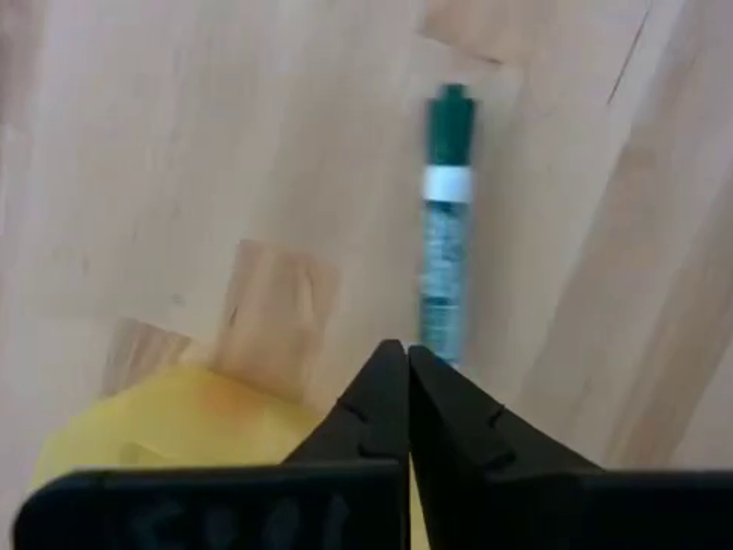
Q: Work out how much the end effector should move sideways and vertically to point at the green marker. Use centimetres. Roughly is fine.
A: right 2cm and up 1cm
